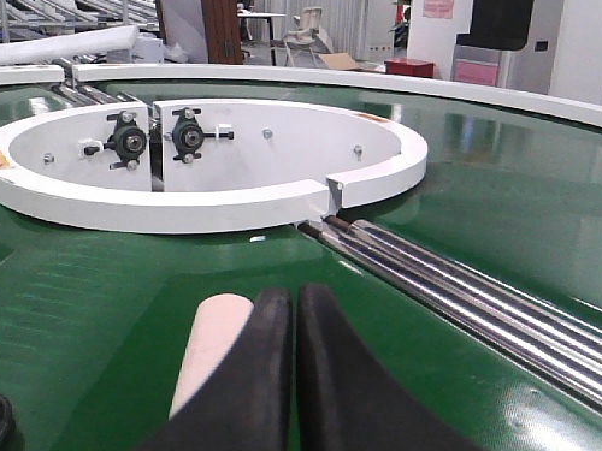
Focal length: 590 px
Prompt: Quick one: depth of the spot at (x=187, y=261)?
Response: It's about 22.8 inches away.

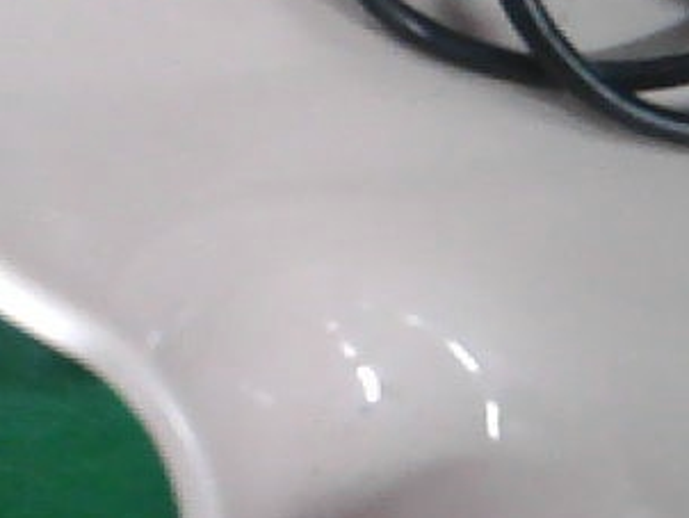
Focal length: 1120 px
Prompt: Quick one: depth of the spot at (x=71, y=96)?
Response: It's about 4.8 inches away.

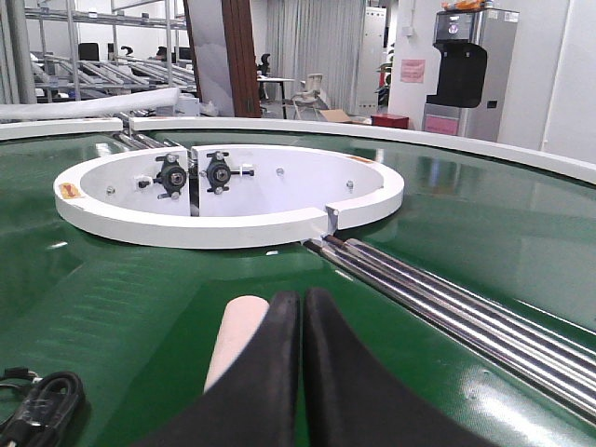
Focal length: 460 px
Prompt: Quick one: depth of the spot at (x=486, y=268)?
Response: It's about 24.5 inches away.

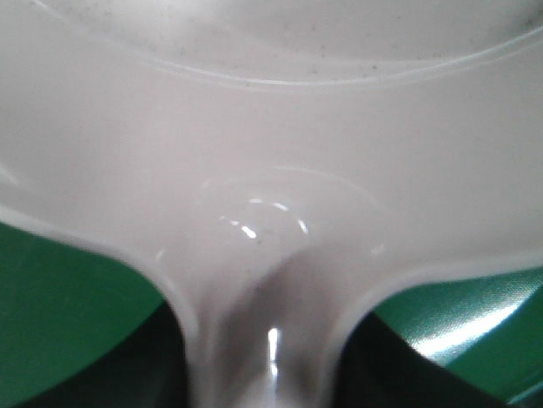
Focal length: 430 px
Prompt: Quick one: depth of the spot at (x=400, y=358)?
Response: It's about 2.9 inches away.

